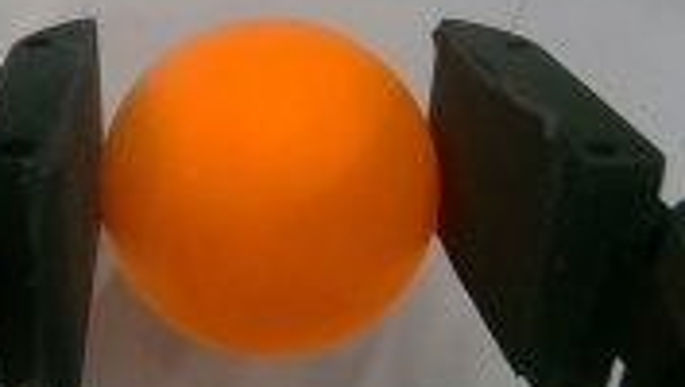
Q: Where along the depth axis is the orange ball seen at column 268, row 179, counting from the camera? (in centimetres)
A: Roughly 7.7 cm from the viewpoint.
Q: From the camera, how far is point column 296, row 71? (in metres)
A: I'd say 0.085 m.
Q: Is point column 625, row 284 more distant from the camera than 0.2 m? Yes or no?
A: no
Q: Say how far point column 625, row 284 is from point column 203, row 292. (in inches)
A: It comes to 1.6 in.
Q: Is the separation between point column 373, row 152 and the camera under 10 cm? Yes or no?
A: yes
